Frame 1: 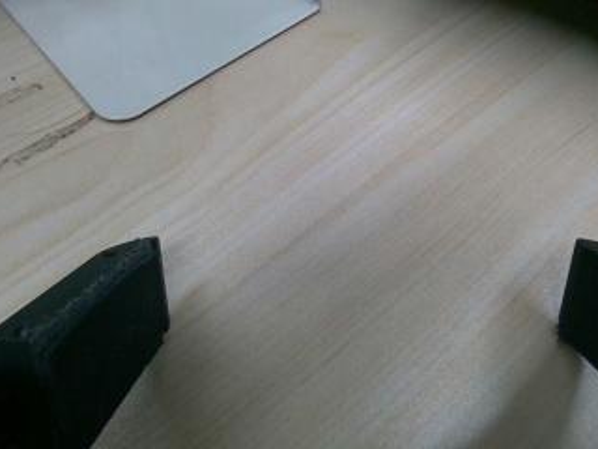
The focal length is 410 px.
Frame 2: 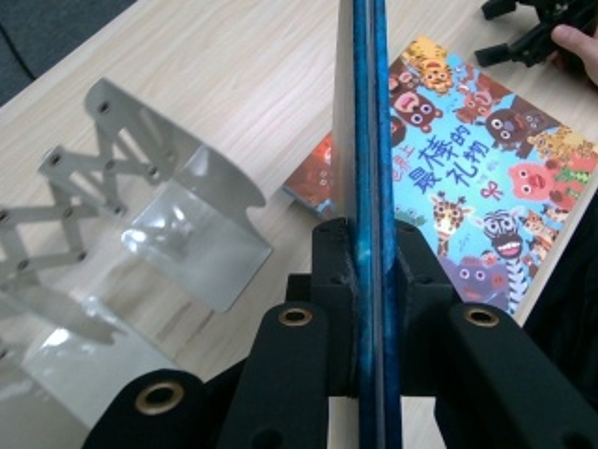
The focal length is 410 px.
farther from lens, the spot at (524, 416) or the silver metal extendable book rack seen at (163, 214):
silver metal extendable book rack seen at (163, 214)
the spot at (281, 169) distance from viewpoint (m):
0.458
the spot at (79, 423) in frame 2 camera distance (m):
0.374
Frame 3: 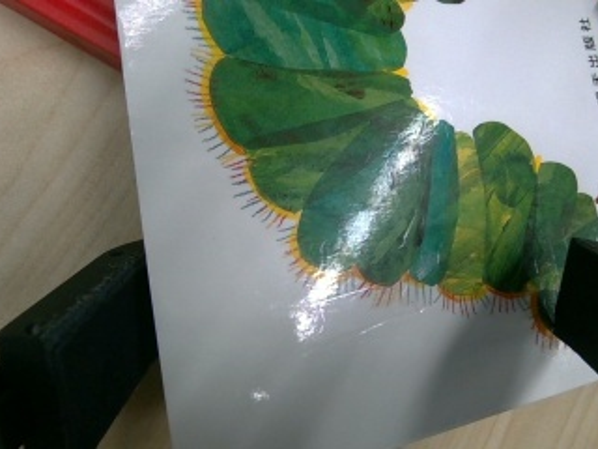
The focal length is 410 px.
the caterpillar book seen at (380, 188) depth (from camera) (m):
0.079
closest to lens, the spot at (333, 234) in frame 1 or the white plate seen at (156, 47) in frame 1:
spot at (333, 234) in frame 1
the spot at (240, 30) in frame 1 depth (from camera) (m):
0.142
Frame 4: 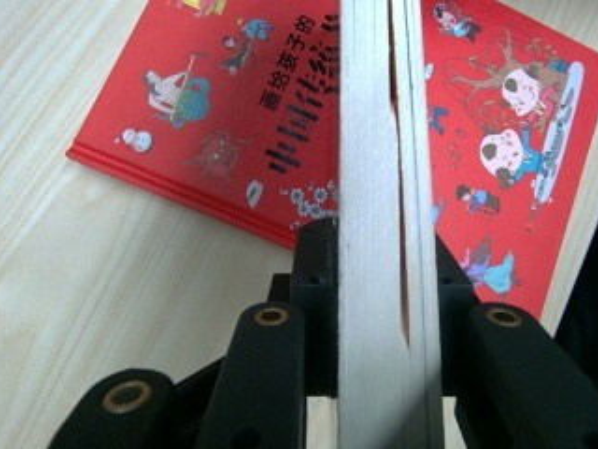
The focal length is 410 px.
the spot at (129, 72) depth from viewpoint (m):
0.198
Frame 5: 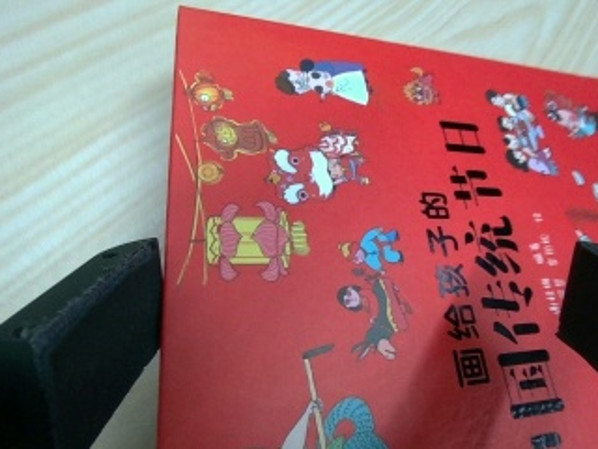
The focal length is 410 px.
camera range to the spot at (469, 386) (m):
0.091
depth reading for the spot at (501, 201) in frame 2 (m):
0.413
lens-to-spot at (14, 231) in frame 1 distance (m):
0.113
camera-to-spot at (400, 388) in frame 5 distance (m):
0.088
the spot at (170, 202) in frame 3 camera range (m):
0.072
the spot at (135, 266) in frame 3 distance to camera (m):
0.072
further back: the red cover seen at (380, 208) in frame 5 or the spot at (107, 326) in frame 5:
red cover seen at (380, 208) in frame 5
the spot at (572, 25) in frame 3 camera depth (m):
0.105
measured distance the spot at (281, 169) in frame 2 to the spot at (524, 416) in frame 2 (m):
0.421
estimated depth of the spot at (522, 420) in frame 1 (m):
0.083
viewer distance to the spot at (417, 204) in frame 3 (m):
0.083
